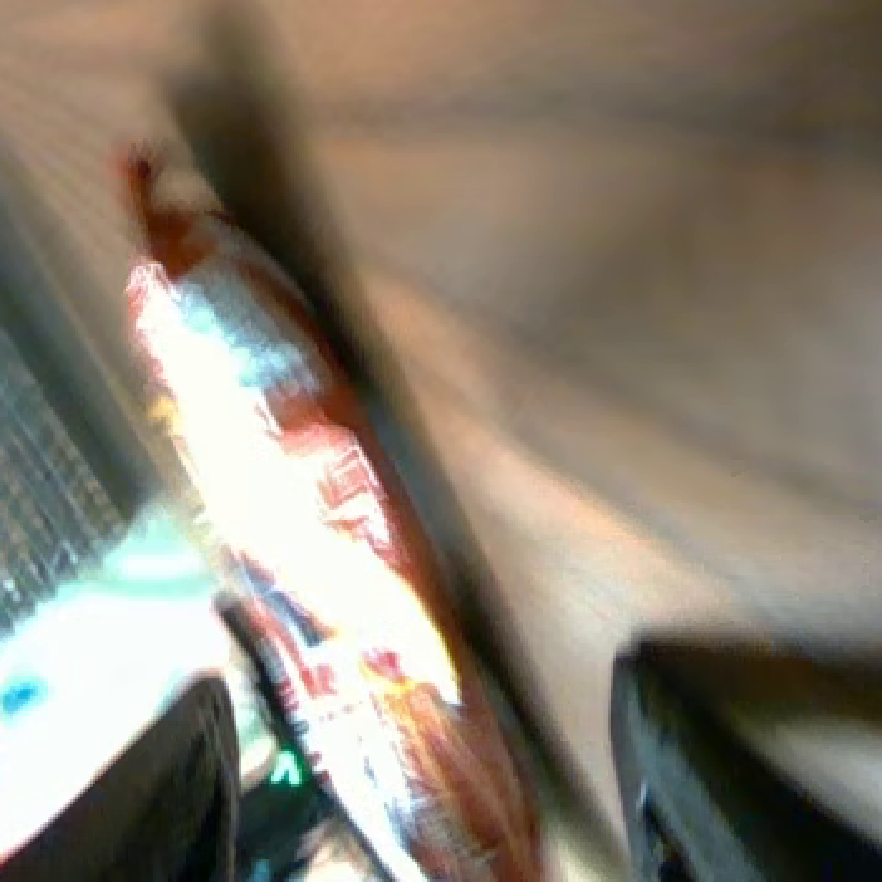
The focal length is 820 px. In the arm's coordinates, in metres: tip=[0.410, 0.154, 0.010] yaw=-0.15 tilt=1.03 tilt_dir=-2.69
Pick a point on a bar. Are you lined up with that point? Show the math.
Bar: pixel (280, 491)
Spot straight below the gripper: (549, 616)
Error right in the image ≈ -0.037 m
Error up in the image ≈ -0.003 m
Image right, in the arm's axes = (cos(yaw), sin(yaw)) = (cos(-0.15), sin(-0.15)) = (0.989, -0.149)
Image up, in the arm's axes = (-sin(yaw), cos(yaw)) = (0.149, 0.989)
Move = error right × image right + error up × image up = -0.037 × (0.989, -0.149) + (-0.003) × (0.149, 0.989) = (-0.037, 0.003) m
New position = tip + move = (0.410, 0.154) + (-0.037, 0.003) = (0.373, 0.157) m
Distance to move = √((-0.037)² + 0.003²) = 0.037 m
Lined up (within 0.02 m)? 0.037 ≥ 0.02, so no
